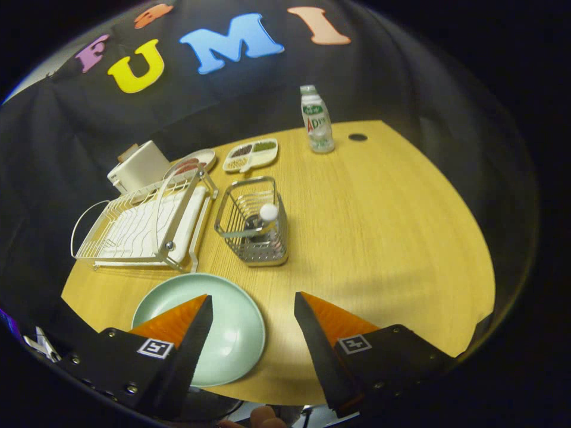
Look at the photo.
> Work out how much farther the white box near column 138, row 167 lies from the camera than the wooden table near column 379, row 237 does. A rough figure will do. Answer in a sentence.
Seen from the camera, the white box near column 138, row 167 lies further off than the wooden table near column 379, row 237 by about 9 in.
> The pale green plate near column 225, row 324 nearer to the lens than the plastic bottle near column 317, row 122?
yes
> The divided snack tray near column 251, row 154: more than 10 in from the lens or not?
yes
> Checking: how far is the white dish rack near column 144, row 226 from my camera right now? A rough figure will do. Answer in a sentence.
The depth of the white dish rack near column 144, row 226 is 16 in.
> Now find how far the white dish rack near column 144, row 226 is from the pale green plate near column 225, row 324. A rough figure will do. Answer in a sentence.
The pale green plate near column 225, row 324 and the white dish rack near column 144, row 226 sit about 14 in from each other.
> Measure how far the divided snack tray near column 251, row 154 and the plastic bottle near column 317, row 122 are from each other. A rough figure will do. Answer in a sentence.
The distance from the divided snack tray near column 251, row 154 to the plastic bottle near column 317, row 122 is 8 in.
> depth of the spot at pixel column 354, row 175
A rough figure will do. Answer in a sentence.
The distance between the lens and the spot at pixel column 354, row 175 is 14 in.
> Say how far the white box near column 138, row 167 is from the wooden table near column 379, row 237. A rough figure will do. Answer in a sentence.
The estimated distance from the wooden table near column 379, row 237 to the white box near column 138, row 167 is 27 in.
